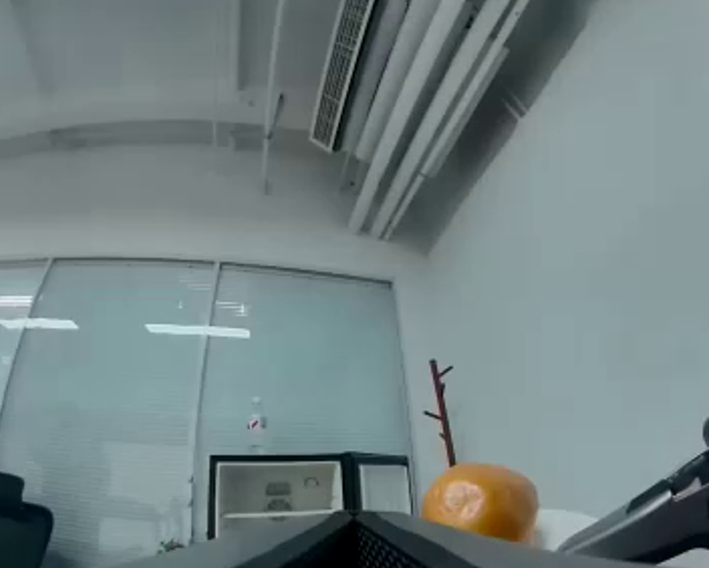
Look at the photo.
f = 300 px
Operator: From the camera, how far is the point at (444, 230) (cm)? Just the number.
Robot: 197.4
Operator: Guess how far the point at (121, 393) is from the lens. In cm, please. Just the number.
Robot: 115.6
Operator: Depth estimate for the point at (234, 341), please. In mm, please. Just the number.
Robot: 1462
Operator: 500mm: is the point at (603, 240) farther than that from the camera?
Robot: yes
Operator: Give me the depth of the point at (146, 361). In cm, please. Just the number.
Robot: 127.7
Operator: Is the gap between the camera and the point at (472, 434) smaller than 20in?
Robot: no
